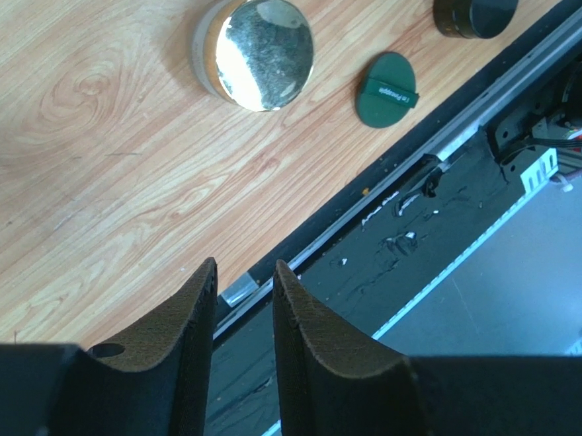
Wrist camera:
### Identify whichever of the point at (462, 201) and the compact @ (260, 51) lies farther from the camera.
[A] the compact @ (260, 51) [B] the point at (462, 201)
[B] the point at (462, 201)

